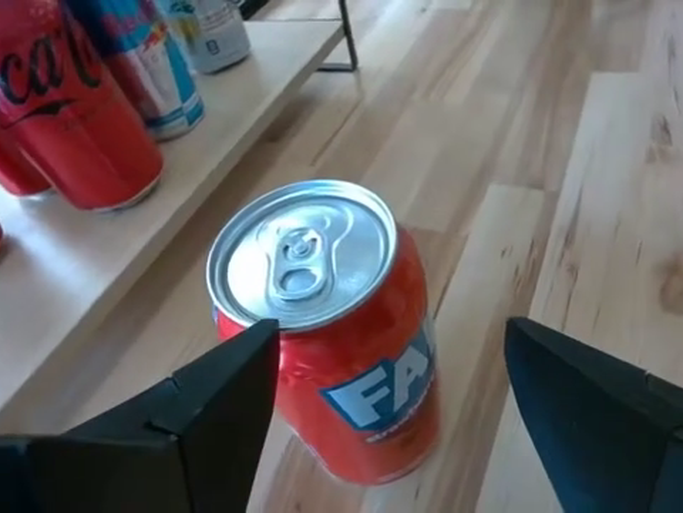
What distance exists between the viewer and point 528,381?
9.4 cm

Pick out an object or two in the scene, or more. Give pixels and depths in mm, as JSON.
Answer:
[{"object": "can", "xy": [322, 328], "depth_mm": 111}]

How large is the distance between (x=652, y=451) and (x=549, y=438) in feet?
0.089

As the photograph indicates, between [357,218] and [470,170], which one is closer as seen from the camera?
[357,218]

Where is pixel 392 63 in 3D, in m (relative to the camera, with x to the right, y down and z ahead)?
(0.048, -0.184, 0.439)

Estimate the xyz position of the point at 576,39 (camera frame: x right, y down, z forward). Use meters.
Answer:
(0.208, -0.191, 0.399)

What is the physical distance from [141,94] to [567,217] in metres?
0.282

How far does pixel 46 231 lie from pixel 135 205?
6.0 centimetres

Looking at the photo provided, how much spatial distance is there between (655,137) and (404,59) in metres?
0.232

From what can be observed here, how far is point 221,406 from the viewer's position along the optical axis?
7.2cm

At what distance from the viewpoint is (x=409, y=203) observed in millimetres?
309

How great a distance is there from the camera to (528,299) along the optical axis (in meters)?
0.240

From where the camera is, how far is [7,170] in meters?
0.303

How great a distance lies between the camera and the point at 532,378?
9.2 cm

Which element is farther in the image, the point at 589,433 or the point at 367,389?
the point at 367,389

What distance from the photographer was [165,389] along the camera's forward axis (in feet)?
0.232

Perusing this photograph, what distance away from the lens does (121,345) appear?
28.2 cm
